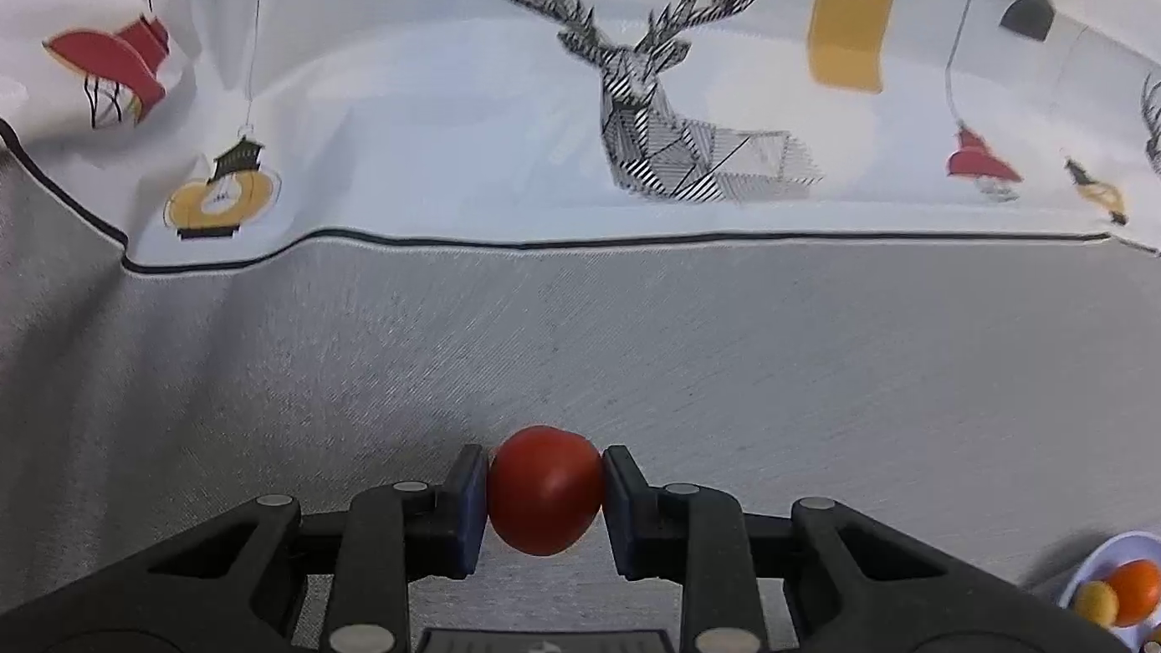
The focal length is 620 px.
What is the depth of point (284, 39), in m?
0.317
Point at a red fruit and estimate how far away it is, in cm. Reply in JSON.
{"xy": [544, 481], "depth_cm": 13.9}
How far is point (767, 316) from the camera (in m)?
0.279
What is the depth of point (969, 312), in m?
0.291
